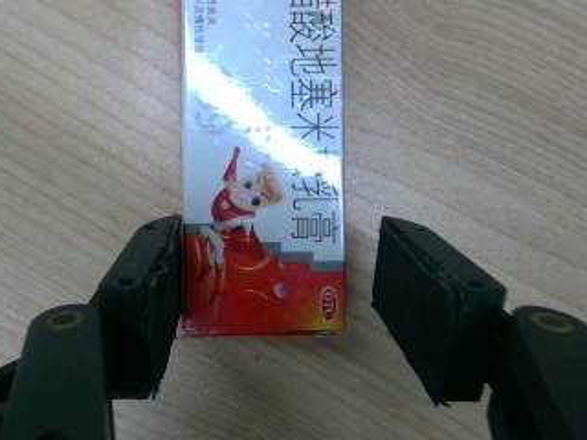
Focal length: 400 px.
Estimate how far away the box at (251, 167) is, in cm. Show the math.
Actual size ≈ 3.6 cm
Opposite edges: (184, 167), (342, 167)
Apparent size = 342 - 184 = 158 px
Distance from the camera = focal length * actual size / apparent size = 400 * 3.6 / 158 = 9.1 cm
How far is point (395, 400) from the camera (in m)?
0.12
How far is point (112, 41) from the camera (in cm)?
12.2
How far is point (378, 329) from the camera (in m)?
0.12
